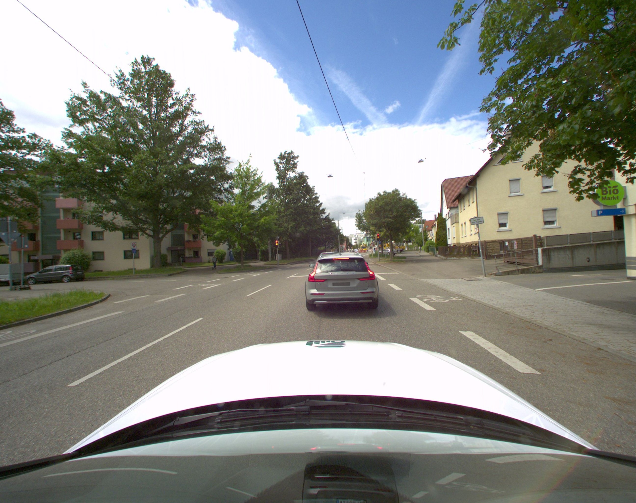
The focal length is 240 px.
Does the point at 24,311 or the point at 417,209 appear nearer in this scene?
the point at 24,311

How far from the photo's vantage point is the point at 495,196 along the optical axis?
21.9 metres

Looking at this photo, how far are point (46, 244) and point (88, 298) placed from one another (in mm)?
35589

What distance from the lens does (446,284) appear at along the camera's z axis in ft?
32.5

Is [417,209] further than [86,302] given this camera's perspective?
Yes

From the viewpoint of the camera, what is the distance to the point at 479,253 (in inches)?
883

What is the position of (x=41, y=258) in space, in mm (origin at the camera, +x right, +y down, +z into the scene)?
(-35519, 1074, 30049)

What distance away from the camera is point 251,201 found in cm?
2423

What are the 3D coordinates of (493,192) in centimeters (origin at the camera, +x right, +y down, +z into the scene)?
(1577, -527, 2198)

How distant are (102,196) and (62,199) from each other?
14268mm

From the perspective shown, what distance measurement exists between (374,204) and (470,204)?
37.1 feet

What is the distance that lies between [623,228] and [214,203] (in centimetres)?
3026

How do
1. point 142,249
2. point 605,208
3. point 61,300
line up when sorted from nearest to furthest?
point 61,300, point 605,208, point 142,249

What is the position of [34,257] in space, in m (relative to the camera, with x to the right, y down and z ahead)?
(-36.31, 0.95, 30.05)

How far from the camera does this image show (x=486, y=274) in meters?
11.9

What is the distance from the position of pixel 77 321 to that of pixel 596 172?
13.2 metres

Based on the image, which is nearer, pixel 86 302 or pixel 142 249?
pixel 86 302

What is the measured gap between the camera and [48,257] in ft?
99.2

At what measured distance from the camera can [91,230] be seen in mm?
32262

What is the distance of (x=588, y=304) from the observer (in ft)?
20.0

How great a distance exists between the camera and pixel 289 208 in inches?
1619

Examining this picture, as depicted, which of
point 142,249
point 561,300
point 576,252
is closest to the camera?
point 561,300

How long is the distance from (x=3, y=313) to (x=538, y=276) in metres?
19.1
